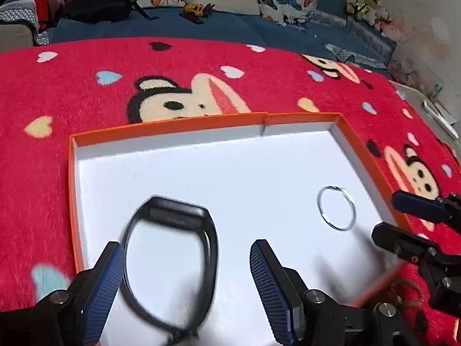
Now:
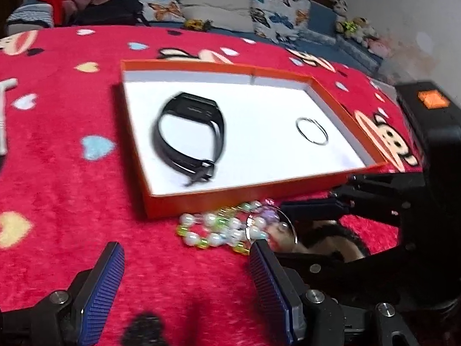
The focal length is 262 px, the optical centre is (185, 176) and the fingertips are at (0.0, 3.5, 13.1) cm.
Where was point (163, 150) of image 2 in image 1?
[129, 300]
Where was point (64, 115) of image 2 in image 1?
[9, 224]
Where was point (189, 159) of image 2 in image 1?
[164, 324]
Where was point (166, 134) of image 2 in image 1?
[133, 276]
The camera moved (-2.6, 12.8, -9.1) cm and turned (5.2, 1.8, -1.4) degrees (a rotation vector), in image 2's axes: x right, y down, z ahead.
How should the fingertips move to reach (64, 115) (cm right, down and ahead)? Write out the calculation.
In image 1: (9, 224)
Lens distortion: too large to triangulate
Depth by eye ~ 27.5 cm
Right of the camera ~ -14.1 cm
Down from the camera ~ -7.0 cm
From the fingertips = (right, down, depth) - fingertips = (-14.1, -7.0, 27.5) - (0.0, 3.5, 13.1) = (-14.1, -10.5, 14.4) cm
Would closing now pinch that exact spot? no
